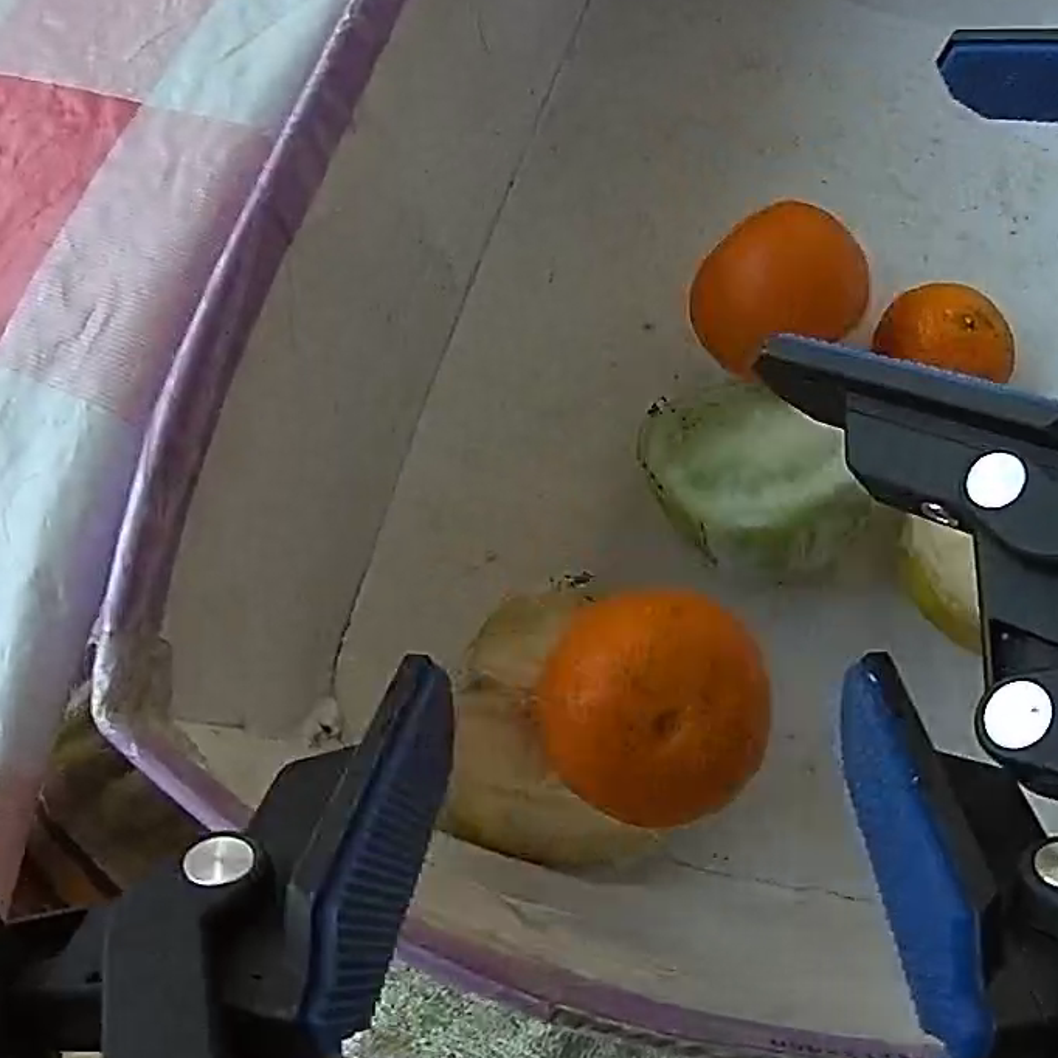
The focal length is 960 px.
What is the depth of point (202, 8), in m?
0.16
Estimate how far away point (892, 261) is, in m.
0.28
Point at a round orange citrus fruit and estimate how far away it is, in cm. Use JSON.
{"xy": [787, 272], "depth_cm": 21.7}
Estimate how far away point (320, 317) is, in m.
0.17
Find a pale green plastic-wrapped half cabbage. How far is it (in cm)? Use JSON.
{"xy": [753, 483], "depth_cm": 21.8}
